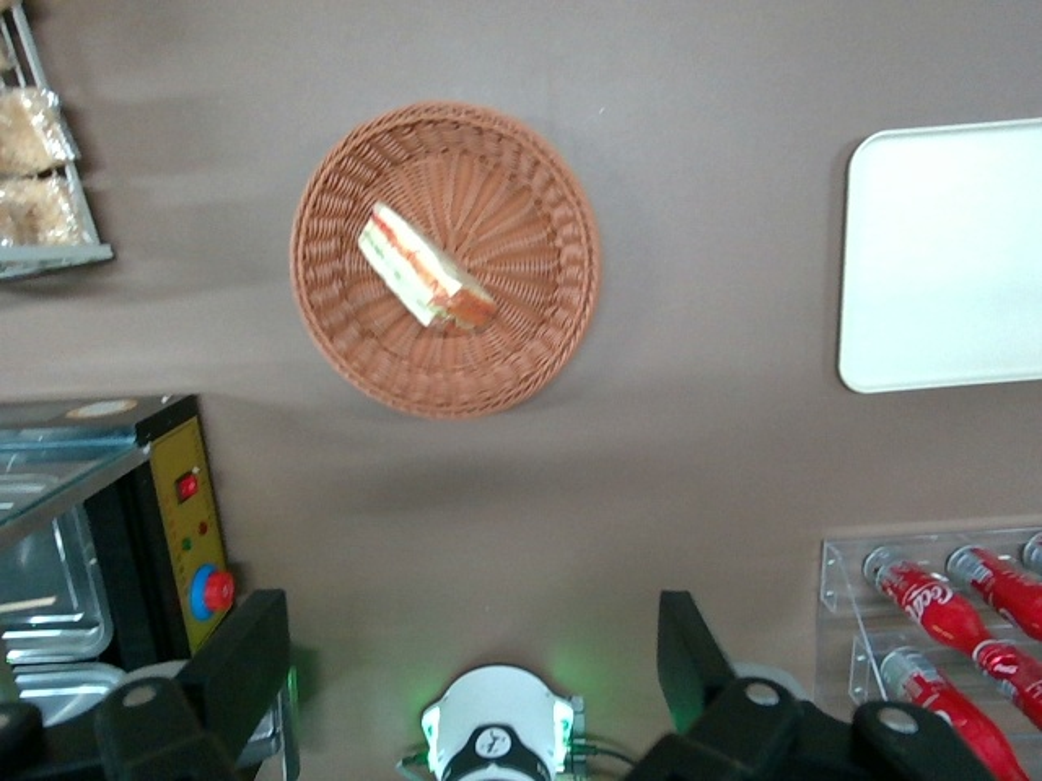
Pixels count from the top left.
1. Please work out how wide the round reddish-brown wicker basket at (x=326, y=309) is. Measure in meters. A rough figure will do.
Something like 0.29 meters.
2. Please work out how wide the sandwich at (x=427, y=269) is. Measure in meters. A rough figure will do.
Something like 0.06 meters.
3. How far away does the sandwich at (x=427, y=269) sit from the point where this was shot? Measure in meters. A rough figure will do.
I'd say 0.55 meters.
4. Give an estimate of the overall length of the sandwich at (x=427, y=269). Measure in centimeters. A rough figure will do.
I make the sandwich at (x=427, y=269) about 15 centimeters.
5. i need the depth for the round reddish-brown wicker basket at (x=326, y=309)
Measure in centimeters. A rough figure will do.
The depth is 62 centimeters.
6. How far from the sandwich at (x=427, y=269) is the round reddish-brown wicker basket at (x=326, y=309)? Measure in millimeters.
Estimated: 138 millimeters.
